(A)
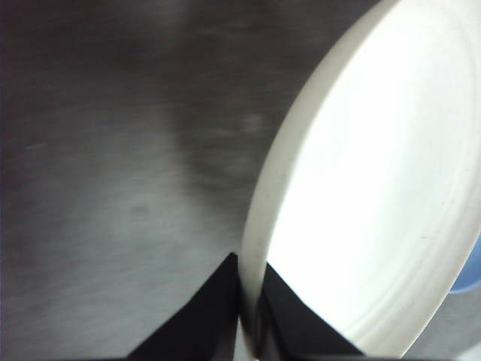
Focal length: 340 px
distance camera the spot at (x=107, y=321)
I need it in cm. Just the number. 20.0
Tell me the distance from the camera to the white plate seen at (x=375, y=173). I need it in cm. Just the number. 17.5
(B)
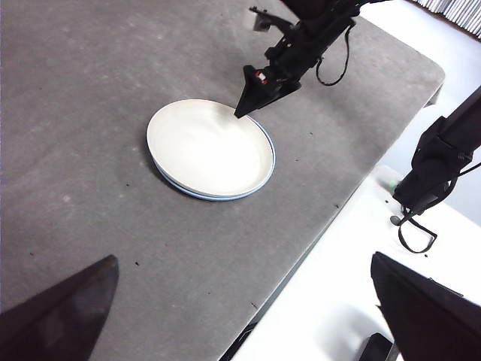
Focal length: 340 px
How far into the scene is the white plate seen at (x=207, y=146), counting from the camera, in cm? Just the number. 56.1
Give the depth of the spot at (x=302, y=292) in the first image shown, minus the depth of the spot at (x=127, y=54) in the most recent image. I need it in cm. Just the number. -50.7
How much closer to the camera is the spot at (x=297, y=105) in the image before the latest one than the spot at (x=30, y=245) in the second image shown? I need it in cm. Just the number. 33.8
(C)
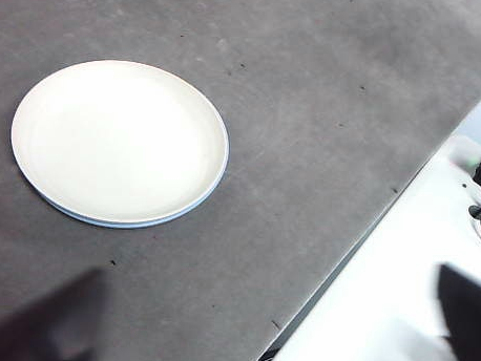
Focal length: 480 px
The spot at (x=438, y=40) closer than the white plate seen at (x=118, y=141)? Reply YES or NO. NO.
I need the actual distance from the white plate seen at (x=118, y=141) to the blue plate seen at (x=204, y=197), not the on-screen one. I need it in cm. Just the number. 11.1
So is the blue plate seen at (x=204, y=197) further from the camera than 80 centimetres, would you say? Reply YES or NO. NO.
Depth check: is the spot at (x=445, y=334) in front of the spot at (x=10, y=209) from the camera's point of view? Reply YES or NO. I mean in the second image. YES.
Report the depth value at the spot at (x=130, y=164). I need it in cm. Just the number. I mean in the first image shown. 19.1
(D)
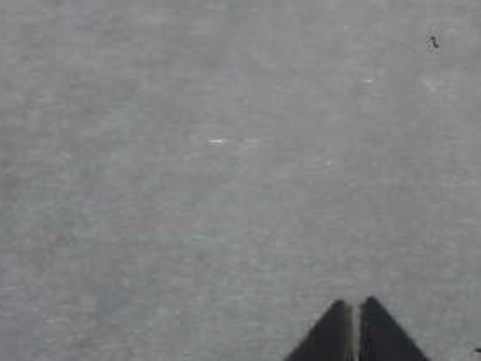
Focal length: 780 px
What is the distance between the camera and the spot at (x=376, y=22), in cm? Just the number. 48.7
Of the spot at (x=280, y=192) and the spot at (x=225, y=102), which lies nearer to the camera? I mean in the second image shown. spot at (x=280, y=192)
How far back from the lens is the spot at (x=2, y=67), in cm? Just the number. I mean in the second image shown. 57.7
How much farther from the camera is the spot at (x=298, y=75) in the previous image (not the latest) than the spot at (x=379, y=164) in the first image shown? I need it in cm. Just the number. 44.8
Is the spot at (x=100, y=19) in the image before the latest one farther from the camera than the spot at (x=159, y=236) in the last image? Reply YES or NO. YES.
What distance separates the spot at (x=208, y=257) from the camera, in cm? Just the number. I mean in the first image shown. 22.3
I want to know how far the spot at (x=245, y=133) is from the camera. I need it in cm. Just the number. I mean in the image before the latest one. 55.2
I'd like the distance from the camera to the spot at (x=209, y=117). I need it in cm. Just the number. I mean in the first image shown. 20.7
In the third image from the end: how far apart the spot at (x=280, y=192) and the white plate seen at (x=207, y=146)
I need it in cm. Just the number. 14.1
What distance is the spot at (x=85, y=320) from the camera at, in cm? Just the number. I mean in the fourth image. 28.9
